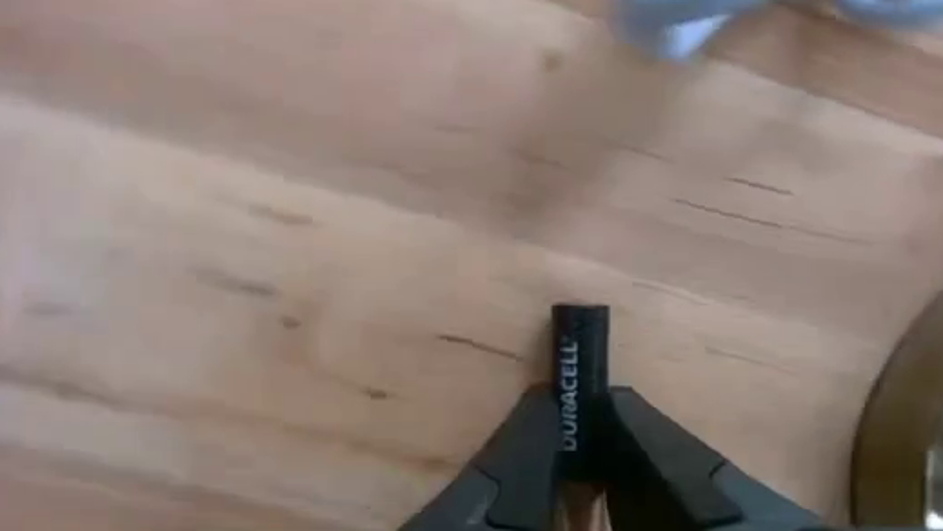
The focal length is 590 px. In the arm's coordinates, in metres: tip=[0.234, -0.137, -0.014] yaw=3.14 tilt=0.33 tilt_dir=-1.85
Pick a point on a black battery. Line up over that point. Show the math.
Black battery: at (578, 364)
Going straight down, the gripper lands at: (583, 414)
Gap right in the picture ≈ -0.003 m
Gap up in the picture ≈ 0.011 m
Picture right, in the arm's axes = (cos(yaw), sin(yaw)) = (cos(3.14), sin(3.14)) = (-1.000, 0.002)
Picture up, in the arm's axes = (-sin(yaw), cos(yaw)) = (-0.002, -1.000)
Move = gap right · picture right + gap up · picture up = -0.003 · (-1.000, 0.002) + 0.011 · (-0.002, -1.000) = (0.003, -0.011) m
Goal = tip + move = (0.234, -0.137) + (0.003, -0.011) = (0.237, -0.148) m
Length of the move = √(0.003² + (-0.011)²) = 0.011 m
Lined up already (within 0.02 m)? 0.011 < 0.02, so yes
